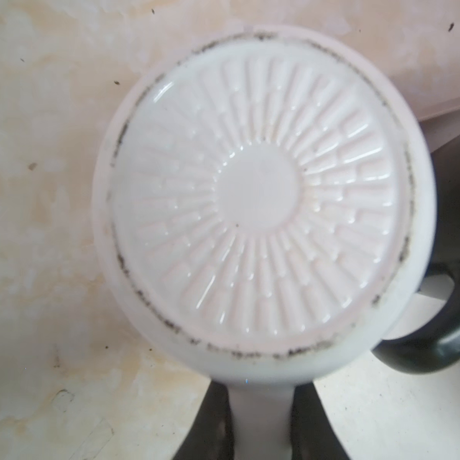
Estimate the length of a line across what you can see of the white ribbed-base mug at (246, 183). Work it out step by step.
True size ≈ 8.3 cm
Opposite edges: (156, 66), (372, 347)
Size in pixels = √((372 - 156)² + (347 - 66)²) = 354 px
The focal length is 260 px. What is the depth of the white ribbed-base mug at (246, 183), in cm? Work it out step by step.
Depth = focal length × true size / size in pixels = 260 × 8.3 / 354 = 6.1 cm
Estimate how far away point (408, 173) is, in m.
0.06
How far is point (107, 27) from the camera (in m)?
0.21
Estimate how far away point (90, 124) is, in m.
0.20
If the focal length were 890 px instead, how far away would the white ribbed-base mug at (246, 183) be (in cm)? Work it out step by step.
Depth = focal length × true size / size in pixels = 890 × 8.3 / 354 = 20.9 cm
